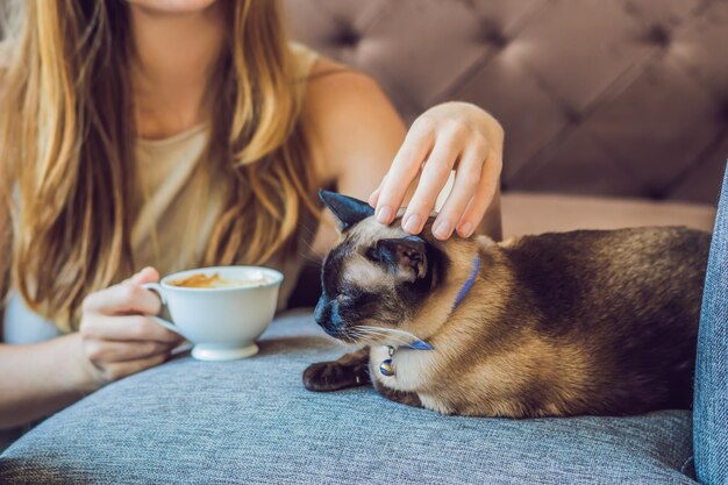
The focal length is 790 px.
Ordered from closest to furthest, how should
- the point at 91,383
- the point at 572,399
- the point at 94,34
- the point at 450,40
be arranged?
the point at 572,399 → the point at 91,383 → the point at 94,34 → the point at 450,40

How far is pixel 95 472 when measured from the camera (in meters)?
0.73

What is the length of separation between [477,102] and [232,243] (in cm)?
58

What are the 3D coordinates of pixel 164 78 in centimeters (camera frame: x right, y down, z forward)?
(-32, -27, 128)

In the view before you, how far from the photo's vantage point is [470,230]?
28.1 inches

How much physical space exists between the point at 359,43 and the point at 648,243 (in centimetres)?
89

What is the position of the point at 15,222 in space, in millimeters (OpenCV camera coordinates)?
(-516, -29, 1163)

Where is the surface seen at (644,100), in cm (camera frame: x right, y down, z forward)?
(51, -26, 143)

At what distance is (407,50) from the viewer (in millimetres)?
1510

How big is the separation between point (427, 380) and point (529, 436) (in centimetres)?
10

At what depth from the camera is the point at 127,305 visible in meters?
0.93

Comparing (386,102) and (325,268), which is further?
(386,102)

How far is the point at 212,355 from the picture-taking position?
938 millimetres

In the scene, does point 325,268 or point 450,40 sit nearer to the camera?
point 325,268

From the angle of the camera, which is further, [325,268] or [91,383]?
[91,383]

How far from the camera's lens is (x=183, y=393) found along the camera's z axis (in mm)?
838

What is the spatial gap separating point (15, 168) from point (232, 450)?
660 millimetres

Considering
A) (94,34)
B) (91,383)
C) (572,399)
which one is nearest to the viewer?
(572,399)

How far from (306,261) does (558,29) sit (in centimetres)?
63

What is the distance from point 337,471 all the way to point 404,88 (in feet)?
3.23

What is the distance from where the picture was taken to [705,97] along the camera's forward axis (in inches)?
55.7

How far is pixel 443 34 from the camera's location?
1.49 meters

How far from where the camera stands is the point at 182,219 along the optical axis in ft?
4.14
